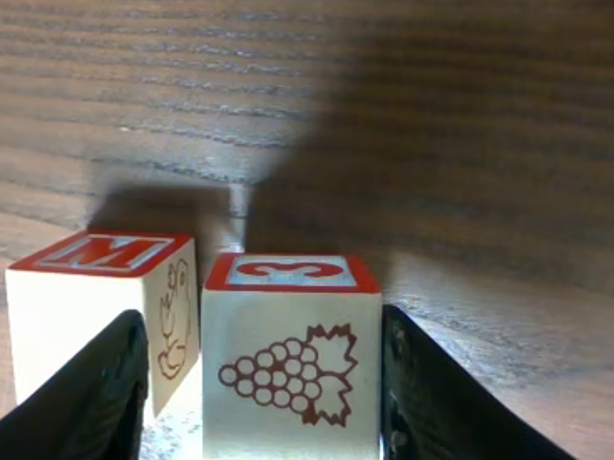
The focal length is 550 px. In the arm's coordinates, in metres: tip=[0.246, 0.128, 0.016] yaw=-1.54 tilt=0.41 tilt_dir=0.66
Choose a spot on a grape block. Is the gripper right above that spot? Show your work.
Grape block: at (281, 358)
Spot straight below the gripper: (249, 355)
Gap right in the picture ~ 0.007 m
Gap up in the picture ~ 0.004 m
Picture right, in the arm's axes = (cos(yaw), sin(yaw)) = (cos(-1.54), sin(-1.54)) = (0.031, -1.000)
Picture up, in the arm's axes = (-sin(yaw), cos(yaw)) = (1.000, 0.031)
Move = gap right * picture right + gap up * picture up = 0.007 * (0.031, -1.000) + 0.004 * (1.000, 0.031) = (0.004, -0.007) m
Target = tip + move = (0.246, 0.128) + (0.004, -0.007) = (0.250, 0.121) m
Distance to move = sqrt(0.004**2 + (-0.007)**2) = 0.008 m
Lined up (within 0.02 m)? 0.008 < 0.02, so yes
